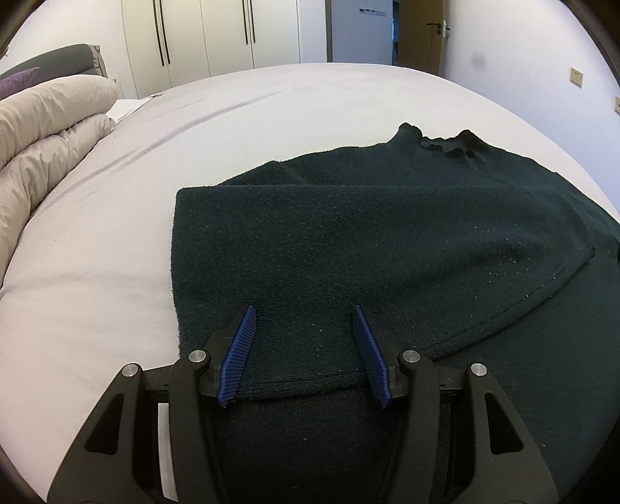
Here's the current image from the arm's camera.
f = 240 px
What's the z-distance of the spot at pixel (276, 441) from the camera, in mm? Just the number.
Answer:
83
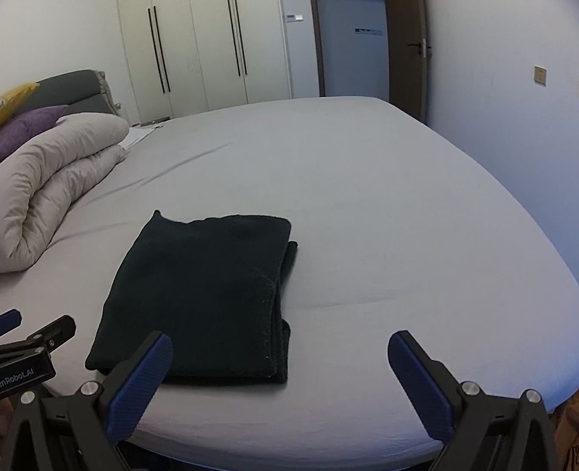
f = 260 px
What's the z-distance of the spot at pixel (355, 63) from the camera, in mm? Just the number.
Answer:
2534
